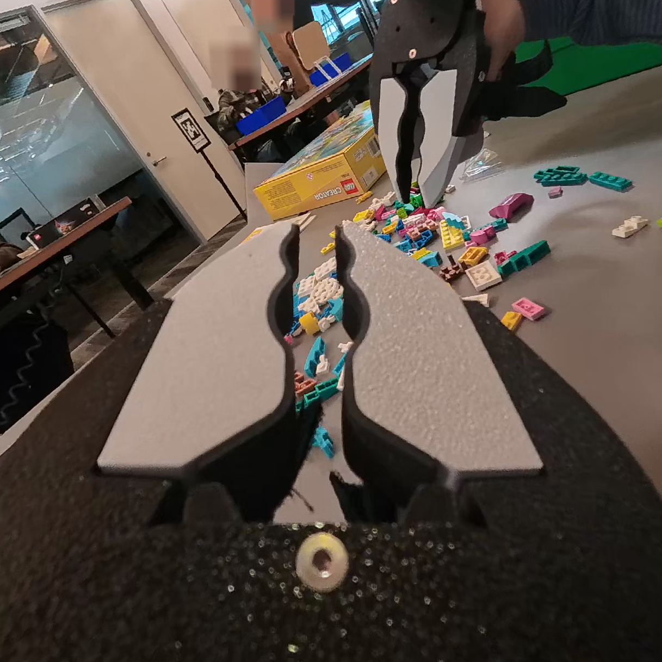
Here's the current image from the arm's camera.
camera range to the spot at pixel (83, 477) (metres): 0.06
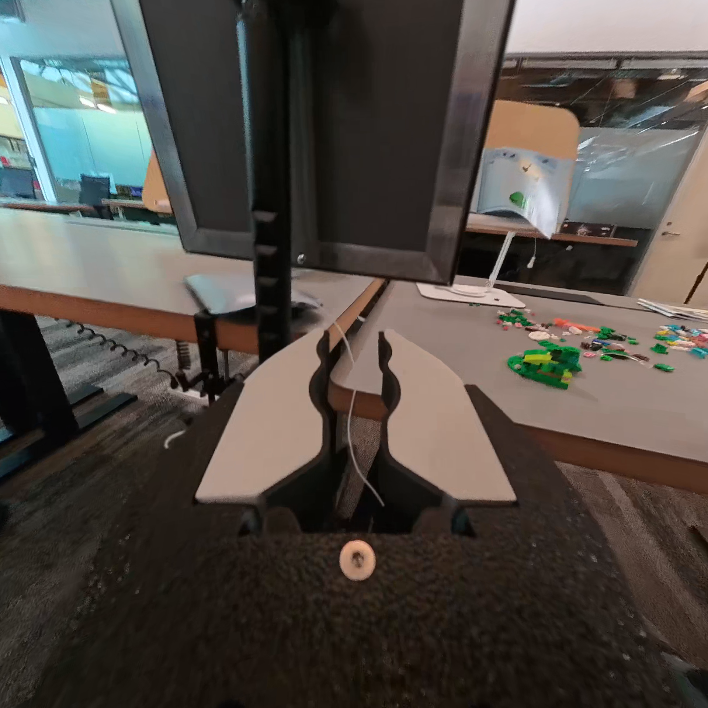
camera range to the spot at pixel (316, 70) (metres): 0.18
